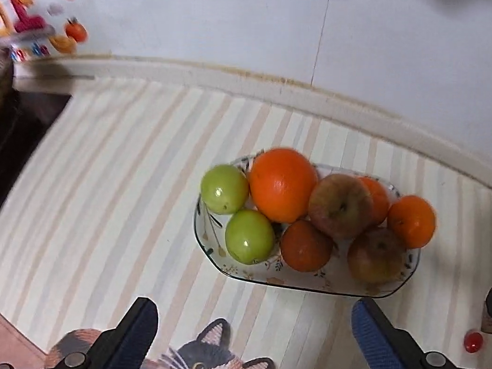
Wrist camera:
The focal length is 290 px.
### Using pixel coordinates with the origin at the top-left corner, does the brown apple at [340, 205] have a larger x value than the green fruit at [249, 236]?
yes

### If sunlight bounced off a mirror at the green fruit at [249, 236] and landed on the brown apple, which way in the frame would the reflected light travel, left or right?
right

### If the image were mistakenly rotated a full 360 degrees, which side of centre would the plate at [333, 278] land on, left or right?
right

